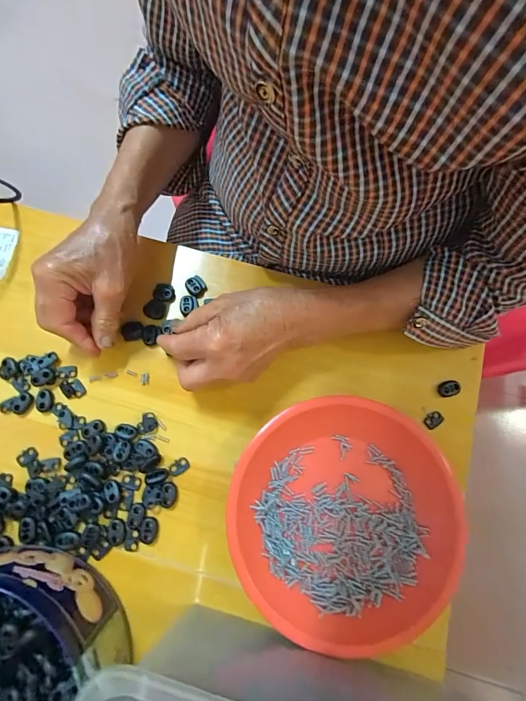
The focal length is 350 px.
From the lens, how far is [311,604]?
287mm

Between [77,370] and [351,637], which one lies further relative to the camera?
[77,370]

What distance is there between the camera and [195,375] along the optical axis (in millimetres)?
297

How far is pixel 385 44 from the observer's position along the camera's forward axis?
15.6cm

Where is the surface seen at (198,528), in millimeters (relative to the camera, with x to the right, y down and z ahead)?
(-57, 159, 309)

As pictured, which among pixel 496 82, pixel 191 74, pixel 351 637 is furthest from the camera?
pixel 191 74

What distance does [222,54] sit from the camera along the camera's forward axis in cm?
20.0

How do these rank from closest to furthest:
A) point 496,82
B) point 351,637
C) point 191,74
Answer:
point 496,82 < point 351,637 < point 191,74

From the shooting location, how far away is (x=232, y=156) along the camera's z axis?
31.9 cm

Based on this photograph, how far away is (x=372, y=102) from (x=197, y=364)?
0.21 meters

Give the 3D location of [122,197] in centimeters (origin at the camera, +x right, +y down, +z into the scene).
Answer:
(-12.4, -13.5, 30.6)

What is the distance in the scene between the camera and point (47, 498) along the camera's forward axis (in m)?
0.31

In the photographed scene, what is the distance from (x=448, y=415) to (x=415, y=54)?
285 millimetres

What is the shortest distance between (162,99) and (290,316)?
247mm

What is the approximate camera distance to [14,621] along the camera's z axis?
0.764 feet

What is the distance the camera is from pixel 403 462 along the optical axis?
1.046 feet

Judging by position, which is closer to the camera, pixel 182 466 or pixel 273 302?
pixel 273 302

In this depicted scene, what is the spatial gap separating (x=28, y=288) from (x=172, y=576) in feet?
1.19

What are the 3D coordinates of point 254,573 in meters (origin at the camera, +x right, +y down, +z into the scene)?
(-0.007, 0.181, 0.282)

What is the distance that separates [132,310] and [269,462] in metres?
0.20

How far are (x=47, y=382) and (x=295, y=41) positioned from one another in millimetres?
335

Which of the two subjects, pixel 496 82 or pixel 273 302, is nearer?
pixel 496 82

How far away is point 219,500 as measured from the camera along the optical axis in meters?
0.32
